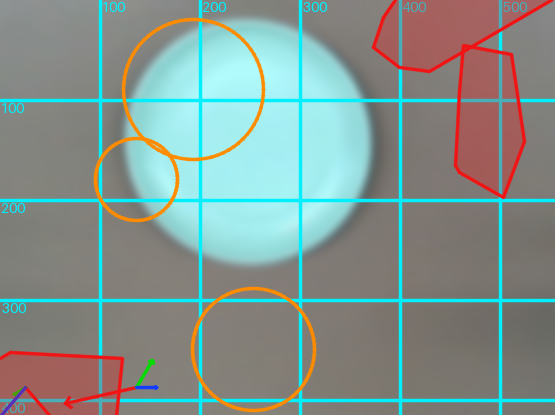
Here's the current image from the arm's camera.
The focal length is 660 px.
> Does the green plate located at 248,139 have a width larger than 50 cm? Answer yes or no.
no
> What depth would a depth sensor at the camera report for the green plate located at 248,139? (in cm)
roughly 55.5 cm
